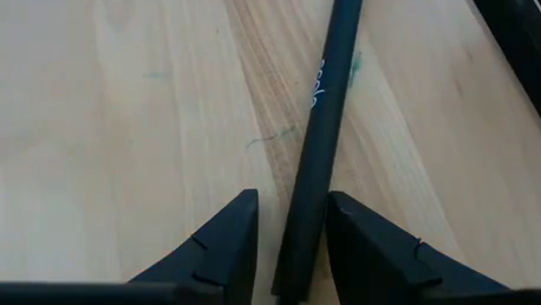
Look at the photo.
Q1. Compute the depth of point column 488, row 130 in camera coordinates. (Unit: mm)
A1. 121

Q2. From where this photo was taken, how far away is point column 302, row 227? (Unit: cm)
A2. 10.2

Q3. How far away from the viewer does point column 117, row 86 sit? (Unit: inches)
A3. 4.7

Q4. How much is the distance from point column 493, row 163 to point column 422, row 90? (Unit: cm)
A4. 3.1

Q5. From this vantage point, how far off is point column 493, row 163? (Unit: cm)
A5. 11.7

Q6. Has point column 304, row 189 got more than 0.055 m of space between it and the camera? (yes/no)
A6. Yes

